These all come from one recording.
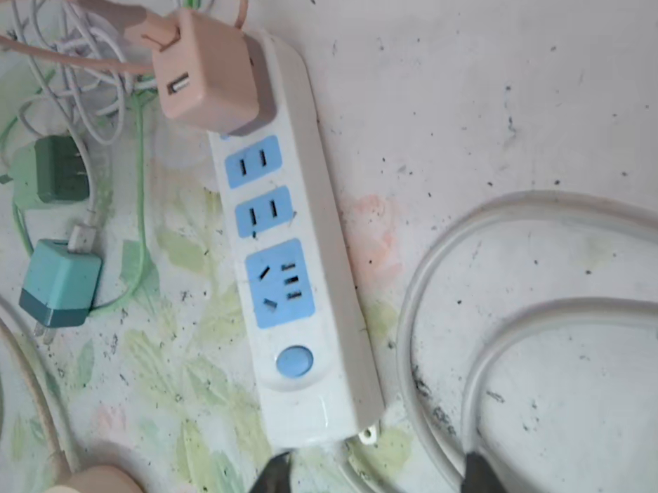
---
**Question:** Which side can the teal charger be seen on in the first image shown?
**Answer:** left

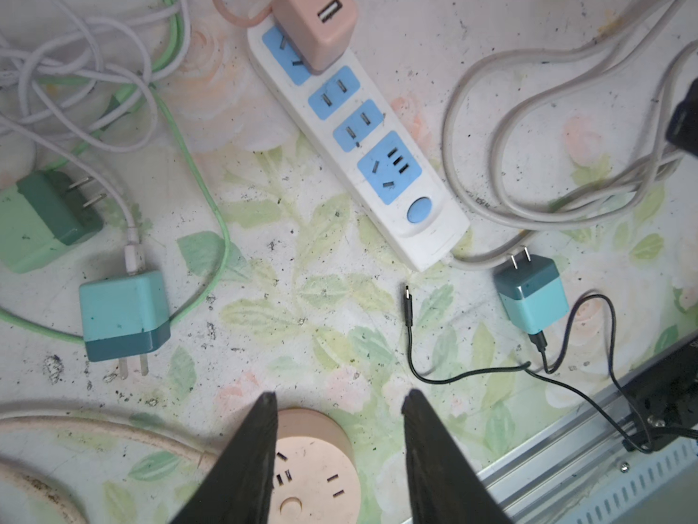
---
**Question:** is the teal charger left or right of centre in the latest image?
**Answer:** right

